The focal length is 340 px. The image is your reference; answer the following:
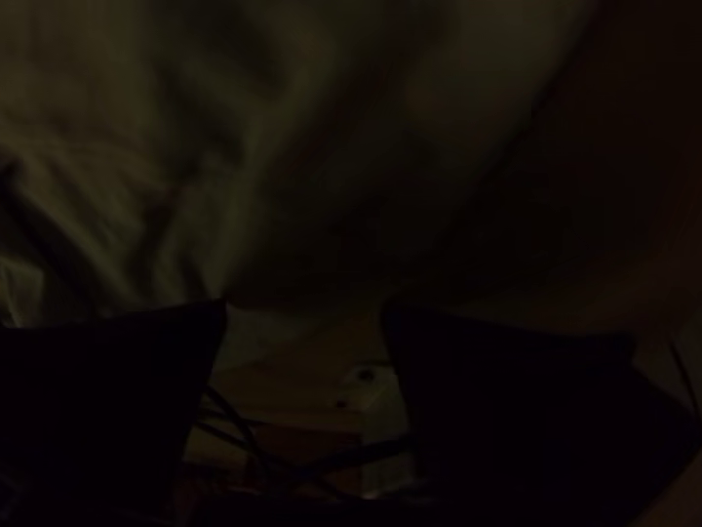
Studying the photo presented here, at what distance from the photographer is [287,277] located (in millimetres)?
104

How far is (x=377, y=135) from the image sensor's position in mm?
72

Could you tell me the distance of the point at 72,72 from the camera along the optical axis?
2.06 inches

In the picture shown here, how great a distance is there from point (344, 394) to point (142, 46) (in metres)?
0.172

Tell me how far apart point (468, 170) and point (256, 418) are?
0.655 ft

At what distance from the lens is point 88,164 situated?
71 mm

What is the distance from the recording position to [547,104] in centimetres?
6.8

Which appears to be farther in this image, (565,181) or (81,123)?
(565,181)

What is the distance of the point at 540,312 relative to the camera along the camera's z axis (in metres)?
0.128

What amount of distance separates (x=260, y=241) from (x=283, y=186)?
20 mm

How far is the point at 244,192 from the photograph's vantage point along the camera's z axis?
0.081m

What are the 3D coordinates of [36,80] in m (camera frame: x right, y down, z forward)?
(-0.086, -0.049, 0.051)

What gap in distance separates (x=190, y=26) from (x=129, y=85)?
2.2cm

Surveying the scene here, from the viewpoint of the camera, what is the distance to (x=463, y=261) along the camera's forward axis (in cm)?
10.4

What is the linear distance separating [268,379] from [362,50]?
149 mm

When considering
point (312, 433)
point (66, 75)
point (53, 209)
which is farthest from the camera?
point (312, 433)

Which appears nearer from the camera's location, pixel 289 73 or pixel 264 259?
pixel 289 73

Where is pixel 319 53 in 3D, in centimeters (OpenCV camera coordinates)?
(-0.5, -4.3, 5.9)

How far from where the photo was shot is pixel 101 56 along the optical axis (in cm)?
5.1

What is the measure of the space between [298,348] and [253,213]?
0.070 m

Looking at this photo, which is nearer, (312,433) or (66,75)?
(66,75)

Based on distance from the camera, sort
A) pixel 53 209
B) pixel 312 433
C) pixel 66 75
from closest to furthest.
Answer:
pixel 66 75
pixel 53 209
pixel 312 433

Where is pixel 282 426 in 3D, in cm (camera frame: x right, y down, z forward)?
(-4.4, 11.7, 21.3)
